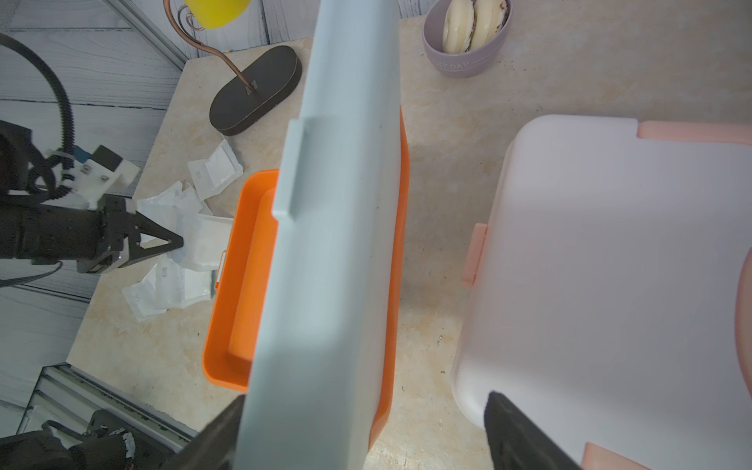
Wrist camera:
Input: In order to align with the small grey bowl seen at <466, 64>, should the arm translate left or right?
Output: Right.
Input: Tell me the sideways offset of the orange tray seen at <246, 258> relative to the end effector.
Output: 14.5 centimetres to the left.
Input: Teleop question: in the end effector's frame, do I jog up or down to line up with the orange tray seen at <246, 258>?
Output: To aim directly at the orange tray seen at <246, 258>, the end effector must shift, in its own frame, down.
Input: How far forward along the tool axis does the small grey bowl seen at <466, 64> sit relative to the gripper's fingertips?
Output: Approx. 35.7 centimetres.
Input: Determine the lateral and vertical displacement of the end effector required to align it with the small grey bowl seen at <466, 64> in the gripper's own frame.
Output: You'd move 12.4 centimetres to the right and 13.5 centimetres up.
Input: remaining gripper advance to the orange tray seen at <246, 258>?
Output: That'd be 20.1 centimetres.
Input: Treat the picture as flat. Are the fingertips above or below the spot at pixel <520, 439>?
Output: In the picture, the fingertips are above the spot at pixel <520, 439>.
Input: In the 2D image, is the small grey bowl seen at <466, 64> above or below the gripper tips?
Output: The small grey bowl seen at <466, 64> appears above the gripper tips in the 2D image.
